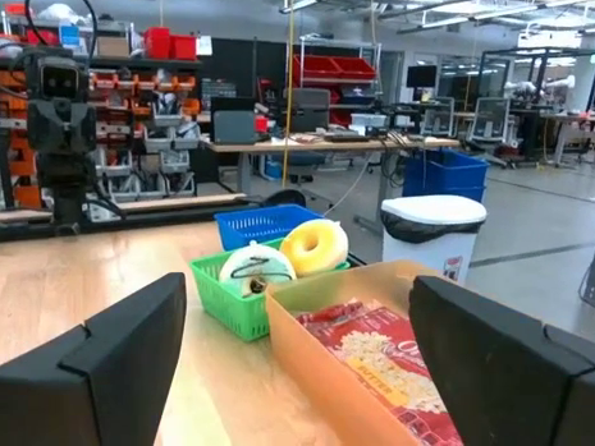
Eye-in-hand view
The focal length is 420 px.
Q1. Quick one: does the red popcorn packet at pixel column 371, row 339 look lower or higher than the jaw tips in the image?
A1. Lower

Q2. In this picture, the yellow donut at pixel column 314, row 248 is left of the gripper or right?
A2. Right

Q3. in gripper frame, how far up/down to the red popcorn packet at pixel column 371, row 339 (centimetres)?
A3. 17.5cm down

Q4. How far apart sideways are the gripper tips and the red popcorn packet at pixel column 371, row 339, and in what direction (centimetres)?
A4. 9.3cm right

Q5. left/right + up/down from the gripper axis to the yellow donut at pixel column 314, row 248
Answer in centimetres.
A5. 5.7cm right and 14.7cm down

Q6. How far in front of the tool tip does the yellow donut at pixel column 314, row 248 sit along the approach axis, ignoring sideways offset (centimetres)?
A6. 34.6cm

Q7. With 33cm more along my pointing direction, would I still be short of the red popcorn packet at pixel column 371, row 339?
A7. Nope

